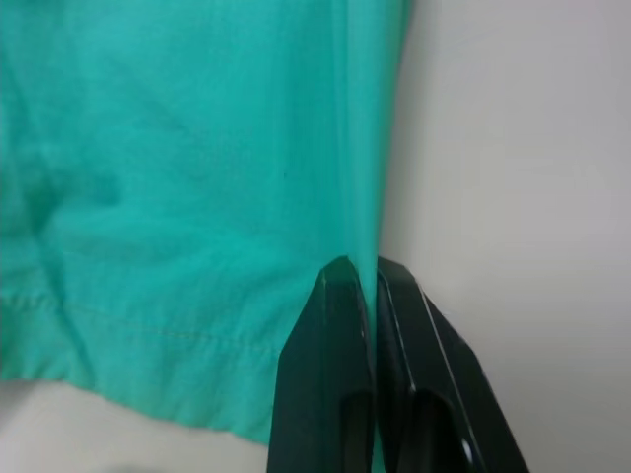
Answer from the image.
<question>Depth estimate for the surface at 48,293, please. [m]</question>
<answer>0.117m.</answer>
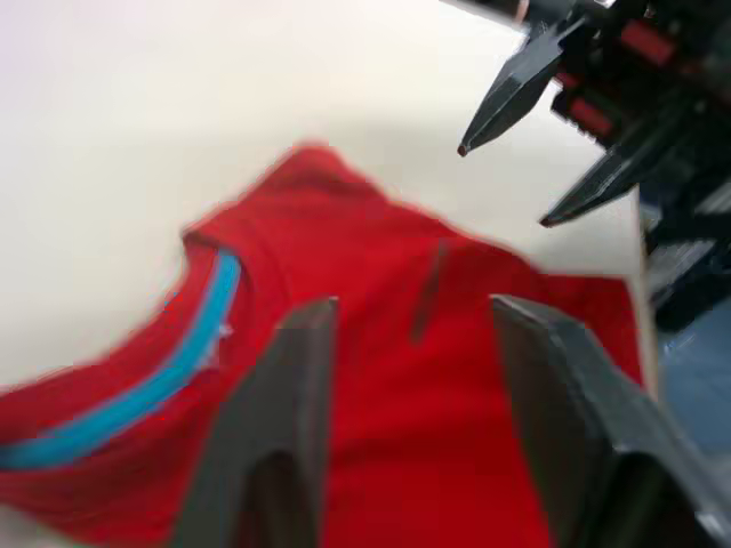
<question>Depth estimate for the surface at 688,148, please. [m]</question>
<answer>0.163m.</answer>
